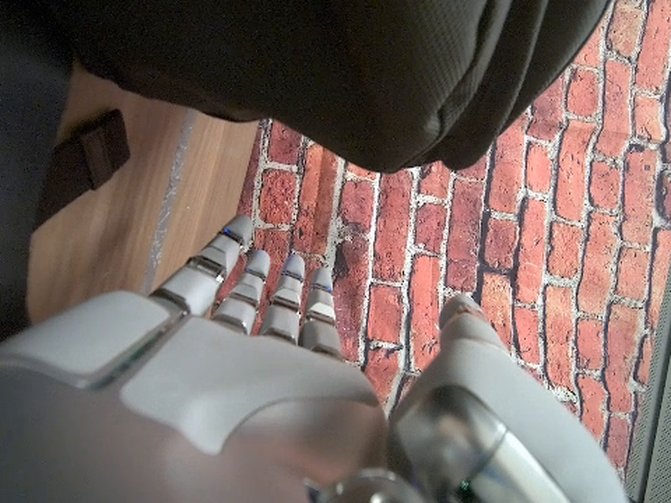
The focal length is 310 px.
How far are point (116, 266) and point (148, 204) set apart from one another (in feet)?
0.157

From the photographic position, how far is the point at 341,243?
511 mm

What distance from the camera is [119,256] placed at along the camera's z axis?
0.642ft

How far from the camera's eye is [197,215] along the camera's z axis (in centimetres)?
32.8

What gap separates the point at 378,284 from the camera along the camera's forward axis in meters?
0.514

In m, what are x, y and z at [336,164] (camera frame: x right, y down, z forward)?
(0.000, -0.134, 0.526)

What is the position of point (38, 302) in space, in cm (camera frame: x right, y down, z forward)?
(-14.0, 2.2, 13.9)

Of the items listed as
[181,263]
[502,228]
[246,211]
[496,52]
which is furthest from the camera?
[502,228]

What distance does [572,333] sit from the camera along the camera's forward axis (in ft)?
1.931

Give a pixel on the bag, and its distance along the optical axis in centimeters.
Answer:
(329, 70), 8.8 centimeters

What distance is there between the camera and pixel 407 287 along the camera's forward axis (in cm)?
52.7

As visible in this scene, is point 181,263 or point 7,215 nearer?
point 7,215

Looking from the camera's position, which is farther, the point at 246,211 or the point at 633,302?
the point at 633,302

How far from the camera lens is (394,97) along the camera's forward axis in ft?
0.295

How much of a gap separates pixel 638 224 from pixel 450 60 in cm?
76.2

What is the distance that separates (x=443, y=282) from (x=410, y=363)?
14.3 cm

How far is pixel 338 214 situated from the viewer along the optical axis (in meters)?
0.517

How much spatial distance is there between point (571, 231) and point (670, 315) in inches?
41.57
